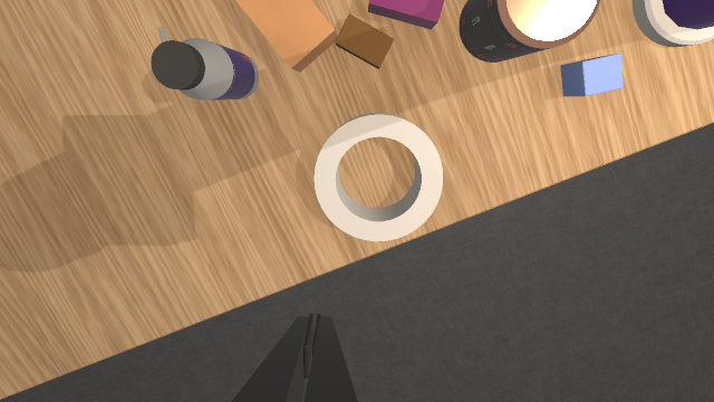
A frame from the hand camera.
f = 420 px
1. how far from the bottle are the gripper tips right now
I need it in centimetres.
about 22.3 cm
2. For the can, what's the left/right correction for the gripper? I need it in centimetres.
right: 11.9 cm
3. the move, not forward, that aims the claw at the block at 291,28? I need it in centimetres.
left: 3.9 cm; up: 11.6 cm
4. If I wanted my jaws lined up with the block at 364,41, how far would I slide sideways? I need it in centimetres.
right: 2.1 cm
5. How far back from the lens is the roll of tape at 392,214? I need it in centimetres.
about 39.1 cm
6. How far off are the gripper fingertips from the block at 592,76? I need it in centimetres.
about 34.5 cm
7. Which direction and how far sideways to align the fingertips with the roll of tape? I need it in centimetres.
right: 4.7 cm
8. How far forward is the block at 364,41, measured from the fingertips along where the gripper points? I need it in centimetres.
about 28.4 cm
